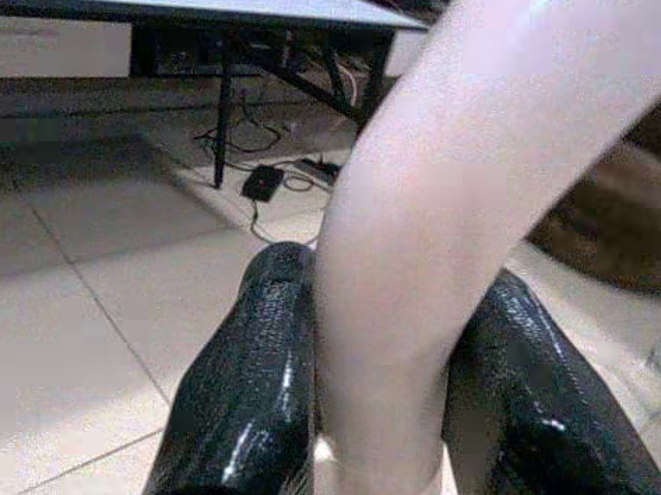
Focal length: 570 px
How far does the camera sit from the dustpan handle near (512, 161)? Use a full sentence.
The dustpan handle near (512, 161) lies at roughly 5.9 centimeters from the camera.
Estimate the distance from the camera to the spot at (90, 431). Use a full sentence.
From where the picture was taken, the spot at (90, 431) is about 88.5 centimeters away.
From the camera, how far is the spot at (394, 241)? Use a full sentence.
The distance from the camera to the spot at (394, 241) is 6.2 centimeters.
